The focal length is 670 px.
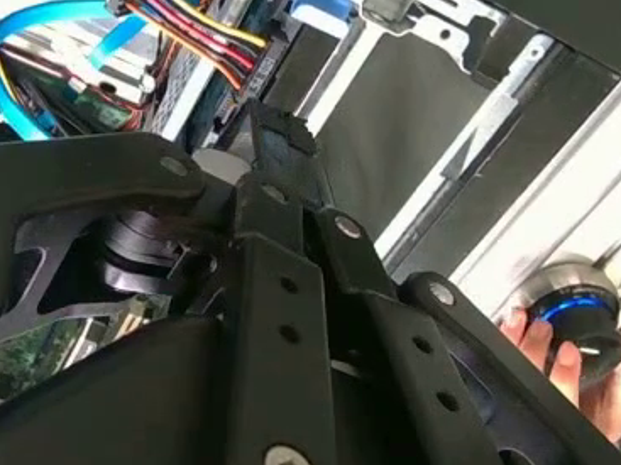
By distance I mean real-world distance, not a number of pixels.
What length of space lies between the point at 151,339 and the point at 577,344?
0.425 meters

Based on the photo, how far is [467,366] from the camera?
0.375 ft

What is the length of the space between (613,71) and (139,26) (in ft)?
0.586

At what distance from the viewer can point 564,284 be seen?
0.472m

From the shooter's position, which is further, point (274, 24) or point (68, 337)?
point (68, 337)

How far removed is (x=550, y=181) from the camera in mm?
439

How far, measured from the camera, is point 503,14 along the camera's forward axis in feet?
0.616

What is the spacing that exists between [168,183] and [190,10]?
10.1 cm

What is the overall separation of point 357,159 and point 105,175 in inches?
9.22

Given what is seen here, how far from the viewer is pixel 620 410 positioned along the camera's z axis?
1.668 feet

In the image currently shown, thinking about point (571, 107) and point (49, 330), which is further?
point (49, 330)

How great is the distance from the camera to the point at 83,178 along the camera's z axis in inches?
3.70

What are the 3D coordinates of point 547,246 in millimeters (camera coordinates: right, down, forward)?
(156, 8, 471)

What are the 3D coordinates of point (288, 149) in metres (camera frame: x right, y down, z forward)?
(-0.005, -0.018, 0.146)

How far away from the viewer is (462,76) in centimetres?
25.4

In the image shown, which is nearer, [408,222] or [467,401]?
[467,401]

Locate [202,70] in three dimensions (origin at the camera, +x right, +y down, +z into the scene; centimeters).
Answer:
(-3.4, -5.1, 20.7)

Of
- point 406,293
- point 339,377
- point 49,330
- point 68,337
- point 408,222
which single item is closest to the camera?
point 339,377

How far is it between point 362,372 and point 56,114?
0.238 m

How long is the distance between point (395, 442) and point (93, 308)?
51 millimetres

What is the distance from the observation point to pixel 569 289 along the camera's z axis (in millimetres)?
468

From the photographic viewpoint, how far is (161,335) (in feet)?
0.269

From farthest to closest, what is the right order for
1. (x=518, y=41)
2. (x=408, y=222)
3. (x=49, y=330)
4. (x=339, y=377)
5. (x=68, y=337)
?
(x=49, y=330), (x=68, y=337), (x=408, y=222), (x=518, y=41), (x=339, y=377)
